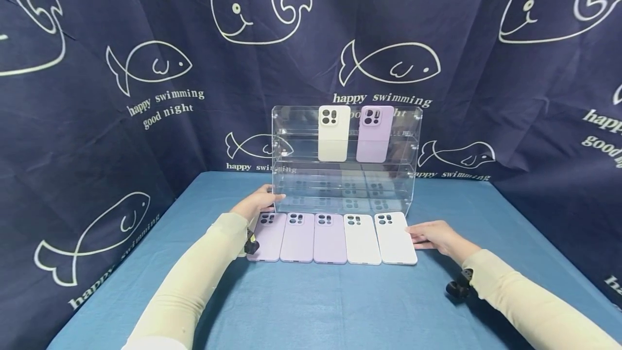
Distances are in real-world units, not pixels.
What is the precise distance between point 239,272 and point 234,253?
0.329 ft

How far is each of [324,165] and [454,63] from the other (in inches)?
18.52

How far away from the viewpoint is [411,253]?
1.650 ft

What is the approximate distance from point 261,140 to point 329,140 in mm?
269

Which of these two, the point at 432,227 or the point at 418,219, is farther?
the point at 418,219

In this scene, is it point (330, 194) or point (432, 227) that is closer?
point (432, 227)

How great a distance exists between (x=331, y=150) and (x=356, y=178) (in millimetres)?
208

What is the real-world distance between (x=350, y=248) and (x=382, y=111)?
36.2 centimetres

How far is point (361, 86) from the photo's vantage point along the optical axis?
0.601 meters

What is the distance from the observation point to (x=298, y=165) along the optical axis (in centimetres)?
81.8

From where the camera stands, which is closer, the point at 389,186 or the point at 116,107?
the point at 116,107

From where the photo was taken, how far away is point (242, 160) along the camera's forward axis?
81.1 centimetres

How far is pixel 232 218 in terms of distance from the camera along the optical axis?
1.482ft

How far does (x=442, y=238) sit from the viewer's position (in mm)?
462

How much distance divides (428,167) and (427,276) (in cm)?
40.5

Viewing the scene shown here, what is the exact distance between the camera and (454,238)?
449mm

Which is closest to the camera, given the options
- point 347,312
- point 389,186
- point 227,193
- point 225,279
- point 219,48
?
point 347,312

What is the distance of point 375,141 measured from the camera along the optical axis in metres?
0.571

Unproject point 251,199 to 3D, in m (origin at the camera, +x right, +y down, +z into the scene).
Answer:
(-0.123, 0.061, 0.519)

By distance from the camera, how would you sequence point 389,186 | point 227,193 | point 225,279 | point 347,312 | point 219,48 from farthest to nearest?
point 227,193 > point 389,186 > point 219,48 > point 225,279 > point 347,312

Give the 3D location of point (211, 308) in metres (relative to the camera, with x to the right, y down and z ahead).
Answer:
(-0.178, 0.281, 0.433)

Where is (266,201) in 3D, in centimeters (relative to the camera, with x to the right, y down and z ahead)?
(-9.3, 6.9, 53.5)

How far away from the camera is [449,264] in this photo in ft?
1.650
